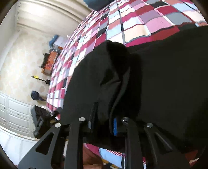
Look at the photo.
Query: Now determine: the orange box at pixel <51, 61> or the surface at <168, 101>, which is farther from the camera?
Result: The orange box at pixel <51, 61>, I'd say.
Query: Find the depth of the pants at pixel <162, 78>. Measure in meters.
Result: Close to 0.089 m.
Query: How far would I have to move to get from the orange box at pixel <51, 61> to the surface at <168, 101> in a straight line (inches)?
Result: ~85.9 in
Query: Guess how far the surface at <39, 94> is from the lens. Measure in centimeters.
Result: Maybe 160.4 cm.
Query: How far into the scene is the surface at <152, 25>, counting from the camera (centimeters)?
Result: Estimated at 12.7 cm.
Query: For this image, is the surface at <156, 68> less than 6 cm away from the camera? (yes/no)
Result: No
